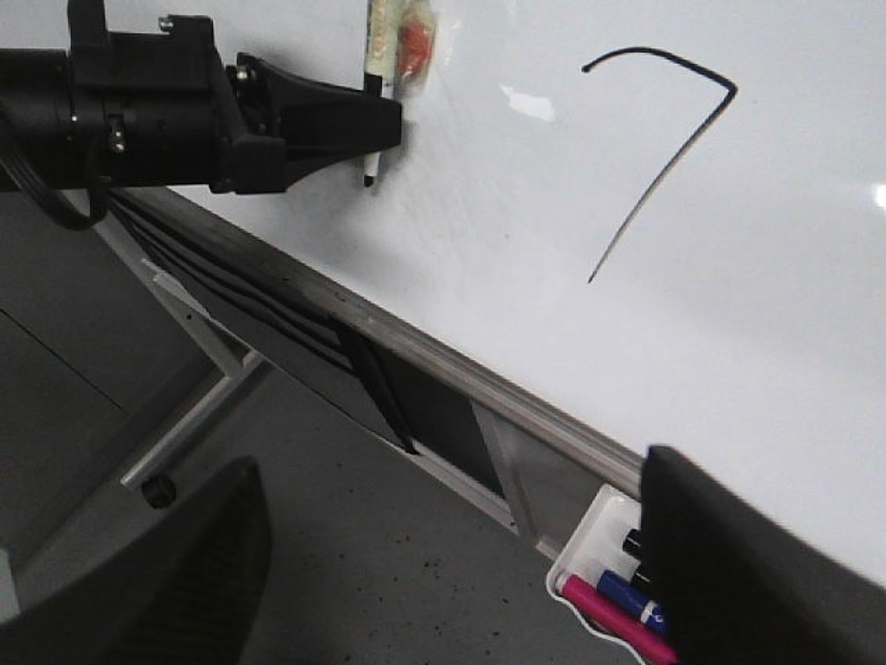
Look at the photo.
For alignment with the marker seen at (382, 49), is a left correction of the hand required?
yes
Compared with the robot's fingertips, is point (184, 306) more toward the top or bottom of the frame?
top
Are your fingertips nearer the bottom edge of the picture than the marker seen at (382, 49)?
yes
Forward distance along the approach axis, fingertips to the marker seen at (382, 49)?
245 mm
